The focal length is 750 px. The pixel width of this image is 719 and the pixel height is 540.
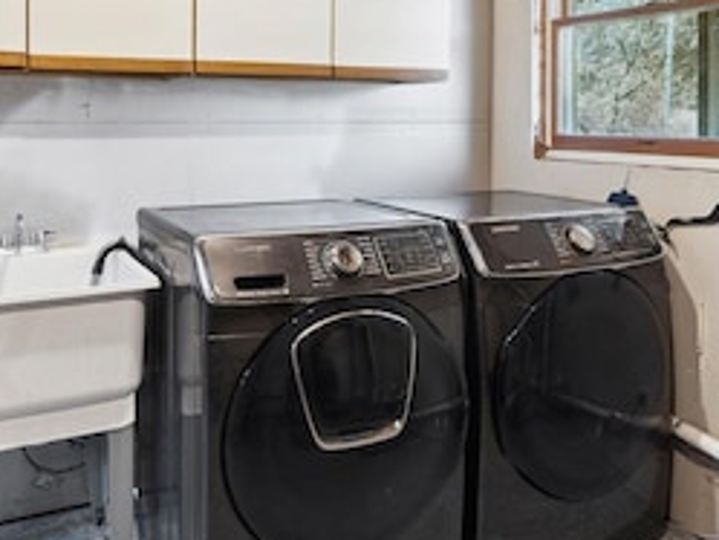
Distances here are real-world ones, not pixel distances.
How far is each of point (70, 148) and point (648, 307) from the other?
1.77 meters

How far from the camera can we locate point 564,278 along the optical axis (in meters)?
2.03

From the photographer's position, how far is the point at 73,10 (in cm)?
190

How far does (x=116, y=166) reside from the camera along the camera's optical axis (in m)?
2.32

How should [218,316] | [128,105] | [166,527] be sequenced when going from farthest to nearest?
[128,105] → [166,527] → [218,316]

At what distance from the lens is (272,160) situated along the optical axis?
2.57 meters

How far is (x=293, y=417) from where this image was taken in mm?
1696

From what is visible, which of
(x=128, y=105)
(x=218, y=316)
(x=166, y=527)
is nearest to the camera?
(x=218, y=316)

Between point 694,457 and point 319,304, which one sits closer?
point 319,304

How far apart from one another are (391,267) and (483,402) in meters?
0.45

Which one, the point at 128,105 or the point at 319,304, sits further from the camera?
the point at 128,105

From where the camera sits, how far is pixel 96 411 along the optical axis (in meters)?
1.86

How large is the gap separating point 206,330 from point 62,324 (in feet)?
1.29

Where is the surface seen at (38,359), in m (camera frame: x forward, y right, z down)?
(1.72, -0.75, 0.20)

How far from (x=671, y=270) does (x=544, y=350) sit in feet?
2.05

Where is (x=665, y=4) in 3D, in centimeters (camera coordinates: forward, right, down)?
(237, 96, -85)

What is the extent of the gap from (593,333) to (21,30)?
1723 mm

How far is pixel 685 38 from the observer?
2.36 meters

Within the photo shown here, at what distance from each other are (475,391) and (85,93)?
145 cm

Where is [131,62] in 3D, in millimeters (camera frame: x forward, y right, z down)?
(2003, -646, -589)

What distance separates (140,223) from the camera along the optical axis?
7.13 feet

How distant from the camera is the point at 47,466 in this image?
2.37 metres

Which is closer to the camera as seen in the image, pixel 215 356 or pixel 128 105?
pixel 215 356
